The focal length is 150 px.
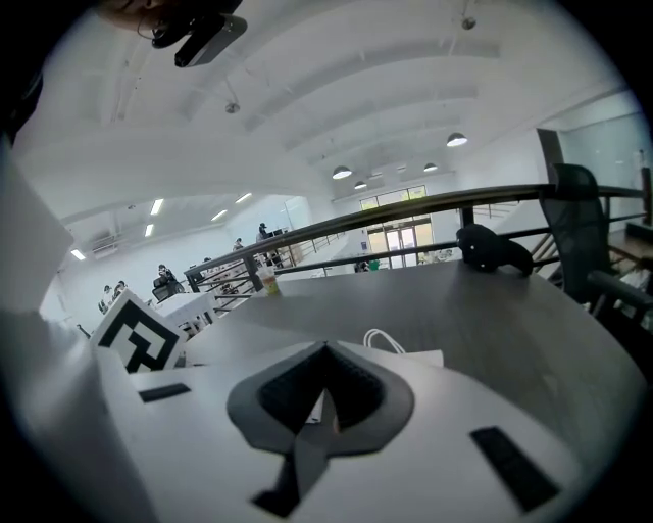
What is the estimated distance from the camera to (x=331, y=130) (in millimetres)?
3491

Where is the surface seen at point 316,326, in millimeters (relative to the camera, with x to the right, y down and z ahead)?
(-33, 169, 418)

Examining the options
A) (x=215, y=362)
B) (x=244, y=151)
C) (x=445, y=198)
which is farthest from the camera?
(x=244, y=151)

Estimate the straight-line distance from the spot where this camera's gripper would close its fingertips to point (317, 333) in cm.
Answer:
30.5

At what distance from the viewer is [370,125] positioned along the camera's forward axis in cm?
344.1

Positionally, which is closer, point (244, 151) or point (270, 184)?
point (244, 151)

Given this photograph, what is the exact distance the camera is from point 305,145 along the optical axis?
395.5 centimetres

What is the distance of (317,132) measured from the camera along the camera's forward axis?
3.49 m

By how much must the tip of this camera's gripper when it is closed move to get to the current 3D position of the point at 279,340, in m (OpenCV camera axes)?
(-0.129, 0.151, 0.284)

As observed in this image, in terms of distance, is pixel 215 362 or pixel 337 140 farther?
pixel 337 140

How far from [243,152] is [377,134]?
12.830 feet

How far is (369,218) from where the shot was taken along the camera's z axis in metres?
0.70

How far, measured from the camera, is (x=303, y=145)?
12.920 feet

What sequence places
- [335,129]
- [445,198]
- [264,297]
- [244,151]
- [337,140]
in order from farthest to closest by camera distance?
1. [337,140]
2. [335,129]
3. [244,151]
4. [264,297]
5. [445,198]

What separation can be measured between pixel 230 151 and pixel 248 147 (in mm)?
599

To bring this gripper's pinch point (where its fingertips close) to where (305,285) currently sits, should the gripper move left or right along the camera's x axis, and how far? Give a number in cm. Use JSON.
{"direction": "left", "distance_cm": 10.7}

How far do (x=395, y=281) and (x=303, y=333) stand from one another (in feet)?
1.20

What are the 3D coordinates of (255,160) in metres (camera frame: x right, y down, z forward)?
(-1.766, -2.550, 3.117)

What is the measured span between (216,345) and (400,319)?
56.0cm

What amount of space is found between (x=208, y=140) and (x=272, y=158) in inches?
72.35

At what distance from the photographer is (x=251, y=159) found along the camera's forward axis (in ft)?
9.92

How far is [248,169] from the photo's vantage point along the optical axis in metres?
2.96

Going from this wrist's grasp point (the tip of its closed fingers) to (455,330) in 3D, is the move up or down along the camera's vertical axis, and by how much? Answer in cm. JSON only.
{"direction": "down", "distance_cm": 8.0}

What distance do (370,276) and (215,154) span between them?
3.61m

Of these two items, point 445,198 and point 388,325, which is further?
point 445,198

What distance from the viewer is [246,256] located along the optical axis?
1.12 metres

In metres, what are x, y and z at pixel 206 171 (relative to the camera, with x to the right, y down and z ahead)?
(-2.211, -1.727, 2.113)
